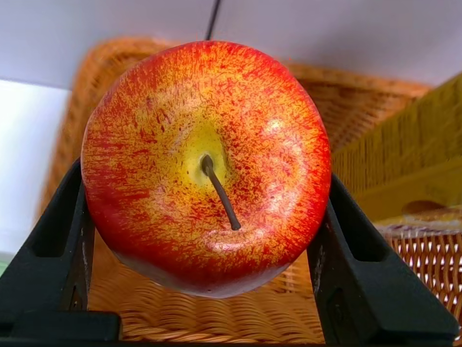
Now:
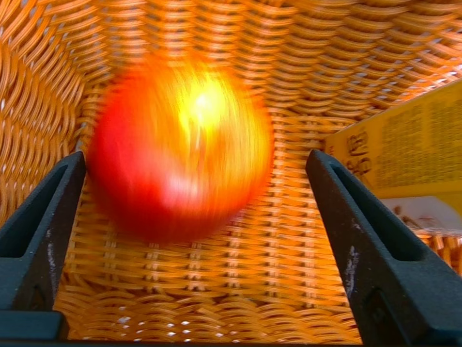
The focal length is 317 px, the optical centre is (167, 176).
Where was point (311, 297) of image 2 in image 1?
[290, 286]
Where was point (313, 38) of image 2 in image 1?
hidden
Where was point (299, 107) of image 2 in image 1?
hidden
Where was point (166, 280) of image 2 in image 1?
hidden
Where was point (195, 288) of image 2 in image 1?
hidden
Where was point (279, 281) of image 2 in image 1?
hidden
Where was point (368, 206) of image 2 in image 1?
on the gripper
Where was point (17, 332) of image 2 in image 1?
on the gripper
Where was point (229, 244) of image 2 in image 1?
hidden
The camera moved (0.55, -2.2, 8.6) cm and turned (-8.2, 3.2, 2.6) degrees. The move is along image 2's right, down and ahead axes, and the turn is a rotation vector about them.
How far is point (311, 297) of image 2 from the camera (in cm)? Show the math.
Match in image 1: (290, 286)
Lens distortion: small
Corrected for the turn = (290, 286) rotated by (8.2, -3.2, -2.6) degrees = (270, 231)
Shift in y = 231 − 297 = -66 px
Pixels from centre = 231 − 176 = 55 px
Depth = (focal length × move down − pixels from centre × move ahead) ÷ shift = (317 × (-2.2) − 55 × 8.6) ÷ (-66) = (-697.4 − 473) ÷ (-66) = -1170.4 ÷ (-66) = 17.7 cm
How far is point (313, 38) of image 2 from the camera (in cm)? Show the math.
Match in image 1: hidden, so can't triangulate
Depth ≈ 16.0 cm
